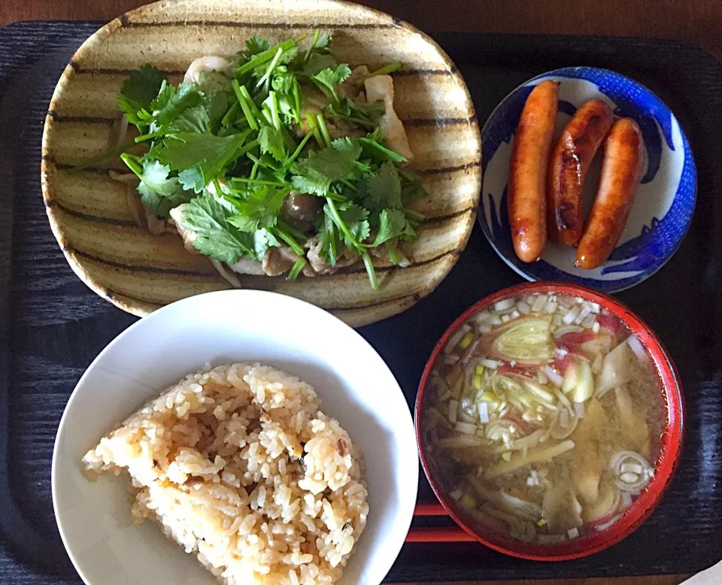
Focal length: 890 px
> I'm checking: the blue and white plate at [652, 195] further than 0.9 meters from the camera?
no
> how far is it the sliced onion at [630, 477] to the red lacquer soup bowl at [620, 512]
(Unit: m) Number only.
0.016
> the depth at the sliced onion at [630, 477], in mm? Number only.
394
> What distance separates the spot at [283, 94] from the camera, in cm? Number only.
38.4
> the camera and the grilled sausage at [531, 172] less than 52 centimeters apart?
yes
